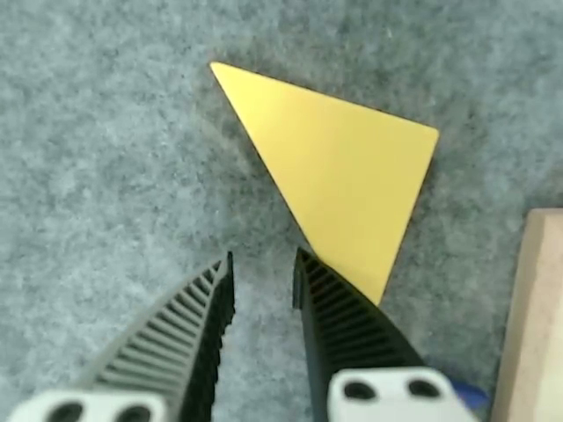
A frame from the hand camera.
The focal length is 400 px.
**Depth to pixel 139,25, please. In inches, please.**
4.6

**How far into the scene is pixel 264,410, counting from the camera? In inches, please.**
5.7

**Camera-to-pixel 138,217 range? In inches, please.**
5.0

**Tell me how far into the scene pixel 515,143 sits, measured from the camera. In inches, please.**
5.1

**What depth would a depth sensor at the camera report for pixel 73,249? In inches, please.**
5.0

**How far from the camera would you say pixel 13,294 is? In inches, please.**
5.2

